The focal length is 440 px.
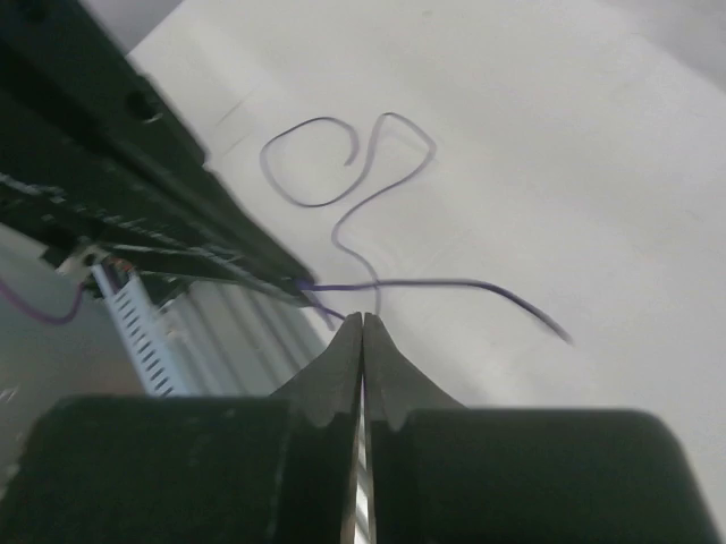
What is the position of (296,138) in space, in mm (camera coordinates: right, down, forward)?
(-67, -138, 439)

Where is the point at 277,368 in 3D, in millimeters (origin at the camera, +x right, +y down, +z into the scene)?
(-74, 78, 377)

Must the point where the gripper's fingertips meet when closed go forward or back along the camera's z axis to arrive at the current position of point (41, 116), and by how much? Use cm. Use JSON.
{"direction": "back", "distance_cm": 3.2}

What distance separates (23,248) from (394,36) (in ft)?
1.630

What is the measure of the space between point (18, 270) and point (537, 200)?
1.897ft

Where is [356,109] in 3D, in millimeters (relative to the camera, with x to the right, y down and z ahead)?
(-7, -162, 424)

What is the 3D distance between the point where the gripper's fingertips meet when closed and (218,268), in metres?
0.062

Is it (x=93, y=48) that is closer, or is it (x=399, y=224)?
(x=93, y=48)

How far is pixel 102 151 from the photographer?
130mm

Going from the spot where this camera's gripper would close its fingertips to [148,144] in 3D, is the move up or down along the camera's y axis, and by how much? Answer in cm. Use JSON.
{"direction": "up", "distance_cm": 5.8}

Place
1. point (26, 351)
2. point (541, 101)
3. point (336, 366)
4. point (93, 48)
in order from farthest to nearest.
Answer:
point (26, 351), point (541, 101), point (93, 48), point (336, 366)

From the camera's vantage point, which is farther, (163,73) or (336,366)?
(163,73)

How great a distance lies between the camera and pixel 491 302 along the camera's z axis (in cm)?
33.4

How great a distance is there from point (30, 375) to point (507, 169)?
0.522 metres

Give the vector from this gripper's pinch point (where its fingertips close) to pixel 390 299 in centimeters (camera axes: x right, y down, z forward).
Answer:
(2.3, 0.0, 21.1)

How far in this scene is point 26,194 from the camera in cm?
13.9

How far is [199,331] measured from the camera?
413 mm

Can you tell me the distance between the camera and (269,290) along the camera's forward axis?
0.541 feet

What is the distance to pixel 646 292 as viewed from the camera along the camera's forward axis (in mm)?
302

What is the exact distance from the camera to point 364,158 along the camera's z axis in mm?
406

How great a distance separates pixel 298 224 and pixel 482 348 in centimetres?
19.7

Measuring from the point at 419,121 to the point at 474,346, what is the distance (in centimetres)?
20.6

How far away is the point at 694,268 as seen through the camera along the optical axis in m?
0.296

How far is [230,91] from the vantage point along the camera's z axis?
1.604 ft

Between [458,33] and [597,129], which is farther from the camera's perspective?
[458,33]

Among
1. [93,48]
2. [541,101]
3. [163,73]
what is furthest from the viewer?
[163,73]

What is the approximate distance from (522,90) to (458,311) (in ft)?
0.650
